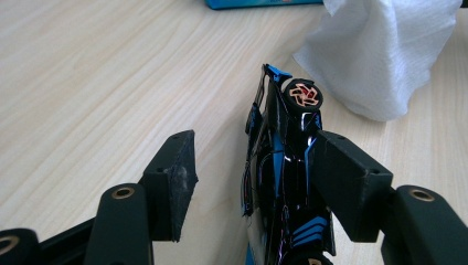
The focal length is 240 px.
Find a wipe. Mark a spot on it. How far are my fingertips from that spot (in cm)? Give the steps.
Where the fingertips would meet: pixel (254, 148), depth ≈ 11.4 cm
Wipe: pixel (368, 54), depth ≈ 18.3 cm
Forward = object depth − fingertip depth = 18.3 − 11.4 = 6.9 cm
Right of the fingertips ≈ 9.3 cm
Down from the fingertips ≈ -6.7 cm
Total distance = √(forward² + right² + down²) = √(6.9² + 9.3² + (-6.7)²) = 13.4 cm
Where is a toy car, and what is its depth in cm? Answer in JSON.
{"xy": [286, 212], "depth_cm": 9.3}
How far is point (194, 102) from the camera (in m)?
0.21
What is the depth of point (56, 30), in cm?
25.1
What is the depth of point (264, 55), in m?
0.24
